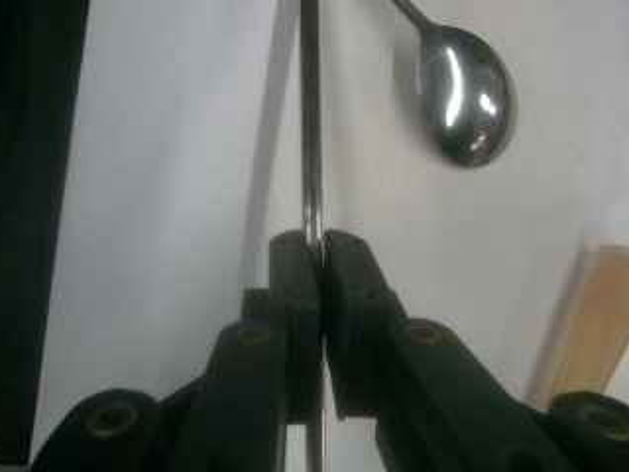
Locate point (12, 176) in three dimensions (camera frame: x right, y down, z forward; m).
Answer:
(-0.142, -0.028, 0.188)

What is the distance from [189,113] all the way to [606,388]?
185mm

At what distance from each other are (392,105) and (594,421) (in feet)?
0.401

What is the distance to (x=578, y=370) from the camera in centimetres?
15.6

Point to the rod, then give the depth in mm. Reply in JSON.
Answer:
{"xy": [309, 118], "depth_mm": 147}

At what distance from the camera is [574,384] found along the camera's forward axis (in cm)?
15.5

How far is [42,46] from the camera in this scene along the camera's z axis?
0.180 metres

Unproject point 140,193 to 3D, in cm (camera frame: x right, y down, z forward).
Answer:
(-5.9, -1.4, 14.0)

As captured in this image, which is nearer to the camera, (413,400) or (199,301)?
(413,400)

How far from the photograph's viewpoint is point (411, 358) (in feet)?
0.219

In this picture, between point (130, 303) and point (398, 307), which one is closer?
point (398, 307)

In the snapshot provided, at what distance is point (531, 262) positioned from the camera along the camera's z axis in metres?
0.167

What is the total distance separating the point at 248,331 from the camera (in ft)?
0.236

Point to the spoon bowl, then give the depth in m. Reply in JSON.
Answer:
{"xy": [462, 93], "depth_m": 0.154}

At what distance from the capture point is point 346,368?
3.16 inches

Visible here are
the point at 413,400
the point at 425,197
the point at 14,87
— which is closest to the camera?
the point at 413,400

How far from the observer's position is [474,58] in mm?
152

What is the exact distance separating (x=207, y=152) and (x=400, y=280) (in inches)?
3.22

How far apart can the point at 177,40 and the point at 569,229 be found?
159 mm
